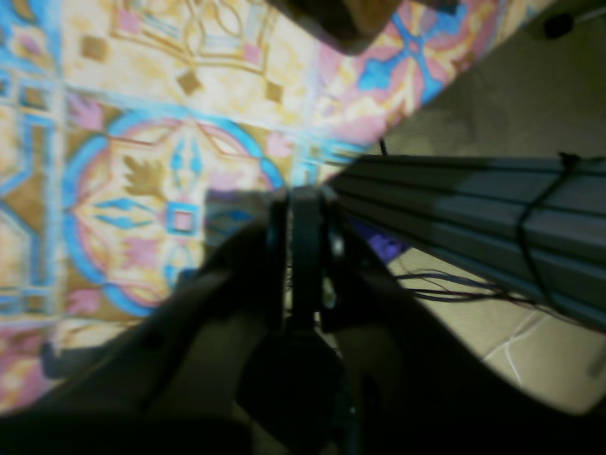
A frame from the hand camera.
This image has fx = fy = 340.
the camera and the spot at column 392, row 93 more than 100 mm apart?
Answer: yes
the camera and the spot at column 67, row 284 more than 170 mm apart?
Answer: no
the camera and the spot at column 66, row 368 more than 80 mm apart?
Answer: yes
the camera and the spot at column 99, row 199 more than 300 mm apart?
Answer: no
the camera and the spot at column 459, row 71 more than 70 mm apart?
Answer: yes
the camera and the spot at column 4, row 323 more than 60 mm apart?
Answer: yes
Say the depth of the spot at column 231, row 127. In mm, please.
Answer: 142
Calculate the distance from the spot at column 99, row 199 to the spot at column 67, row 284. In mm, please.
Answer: 37
